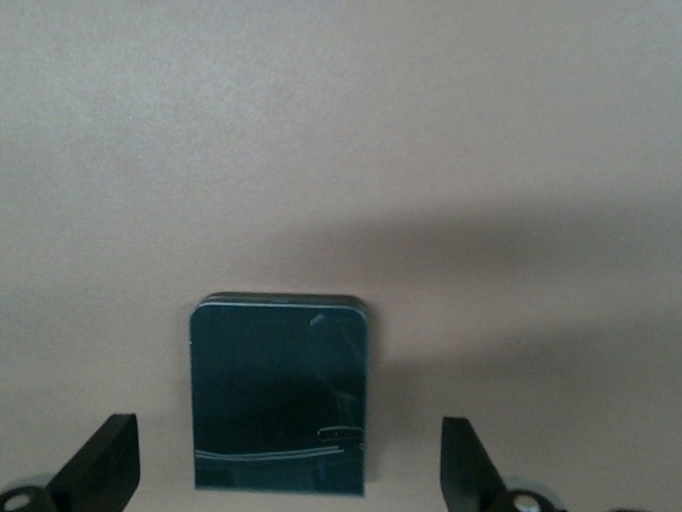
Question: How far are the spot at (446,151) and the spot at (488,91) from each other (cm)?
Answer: 2.8 centimetres

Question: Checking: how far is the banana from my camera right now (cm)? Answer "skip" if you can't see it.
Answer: skip

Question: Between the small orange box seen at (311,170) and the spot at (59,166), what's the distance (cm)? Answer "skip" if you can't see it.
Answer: skip

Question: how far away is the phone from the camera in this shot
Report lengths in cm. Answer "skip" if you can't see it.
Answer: 20.9 centimetres

